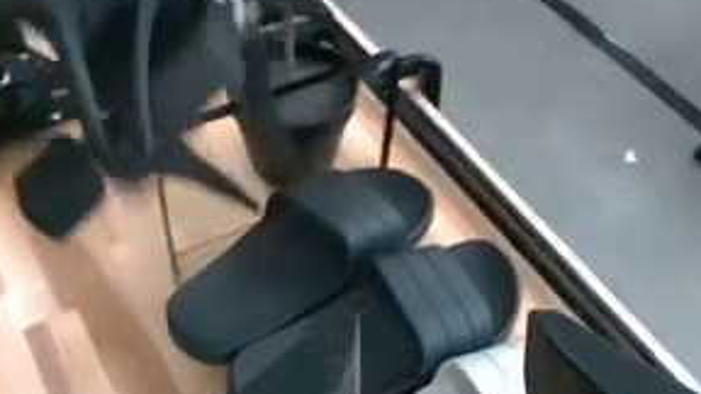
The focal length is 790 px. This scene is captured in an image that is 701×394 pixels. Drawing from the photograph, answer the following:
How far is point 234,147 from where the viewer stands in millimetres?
798

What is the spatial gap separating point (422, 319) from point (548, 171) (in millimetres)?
1602

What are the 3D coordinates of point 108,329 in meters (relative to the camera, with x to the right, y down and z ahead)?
(-0.197, 0.108, 0.646)

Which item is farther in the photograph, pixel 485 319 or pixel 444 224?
pixel 444 224

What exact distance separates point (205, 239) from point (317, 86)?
17.3 centimetres

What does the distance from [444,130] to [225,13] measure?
1.595 ft

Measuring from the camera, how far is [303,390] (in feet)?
0.256

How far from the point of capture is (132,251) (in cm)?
70.3

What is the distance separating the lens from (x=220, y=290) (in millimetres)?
588

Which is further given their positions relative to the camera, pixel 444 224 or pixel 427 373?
pixel 444 224

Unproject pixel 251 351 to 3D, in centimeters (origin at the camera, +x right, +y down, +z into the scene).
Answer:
(-6.8, 10.8, 54.9)

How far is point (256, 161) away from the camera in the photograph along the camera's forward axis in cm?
74.6

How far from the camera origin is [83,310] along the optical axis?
658 mm

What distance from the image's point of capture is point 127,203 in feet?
2.433

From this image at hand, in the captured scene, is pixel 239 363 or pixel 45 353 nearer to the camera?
pixel 239 363

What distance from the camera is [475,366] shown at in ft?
1.698

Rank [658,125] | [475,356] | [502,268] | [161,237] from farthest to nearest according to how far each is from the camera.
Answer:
[658,125], [161,237], [502,268], [475,356]

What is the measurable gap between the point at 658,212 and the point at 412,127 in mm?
1361

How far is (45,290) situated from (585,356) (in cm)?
64.9

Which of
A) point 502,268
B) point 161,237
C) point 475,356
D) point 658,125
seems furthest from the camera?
point 658,125

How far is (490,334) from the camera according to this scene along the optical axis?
1.824 ft

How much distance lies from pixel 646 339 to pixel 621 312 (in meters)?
0.029

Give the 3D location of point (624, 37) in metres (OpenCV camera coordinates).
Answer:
(0.878, -0.510, 2.505)
